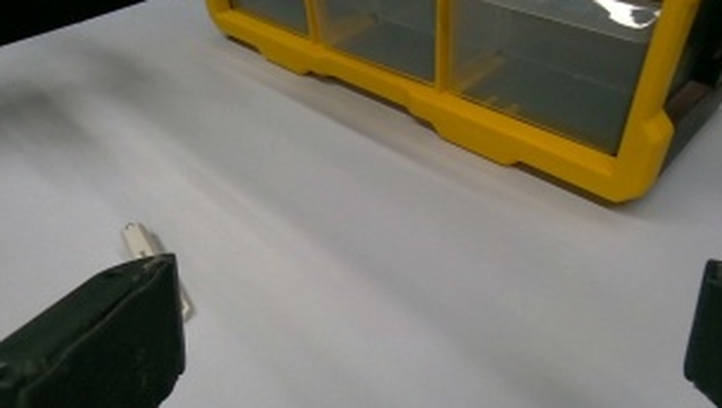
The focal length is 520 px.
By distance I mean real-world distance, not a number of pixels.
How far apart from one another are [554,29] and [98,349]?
251 mm

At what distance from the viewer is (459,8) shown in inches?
11.41

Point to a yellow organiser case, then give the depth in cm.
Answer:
(542,126), 28.8 cm

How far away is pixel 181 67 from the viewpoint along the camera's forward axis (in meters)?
0.45

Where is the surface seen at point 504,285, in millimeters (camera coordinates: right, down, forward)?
(67, 38, 236)

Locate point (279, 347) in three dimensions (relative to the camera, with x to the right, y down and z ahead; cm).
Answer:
(-3.6, 6.3, 22.5)

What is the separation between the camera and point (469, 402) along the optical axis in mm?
195

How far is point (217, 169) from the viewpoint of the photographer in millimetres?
331

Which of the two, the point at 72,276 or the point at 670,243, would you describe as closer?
the point at 670,243

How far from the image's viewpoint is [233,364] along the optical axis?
0.22 metres

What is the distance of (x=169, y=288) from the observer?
8.5 centimetres

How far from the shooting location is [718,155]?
292 mm

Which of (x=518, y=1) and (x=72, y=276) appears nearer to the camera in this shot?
(x=518, y=1)

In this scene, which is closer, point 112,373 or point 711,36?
point 112,373

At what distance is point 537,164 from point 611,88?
55mm

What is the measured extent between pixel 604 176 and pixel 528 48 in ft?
0.26

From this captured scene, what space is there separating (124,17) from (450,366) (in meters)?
0.51

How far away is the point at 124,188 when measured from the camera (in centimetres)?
32.6
